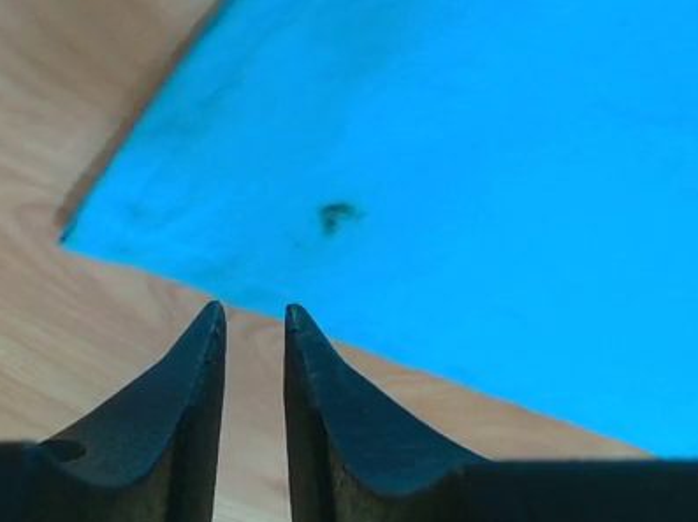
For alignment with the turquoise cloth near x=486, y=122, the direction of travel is right.
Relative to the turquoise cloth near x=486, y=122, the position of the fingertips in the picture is lower.
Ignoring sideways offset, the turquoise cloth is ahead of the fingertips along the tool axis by 71 millimetres.
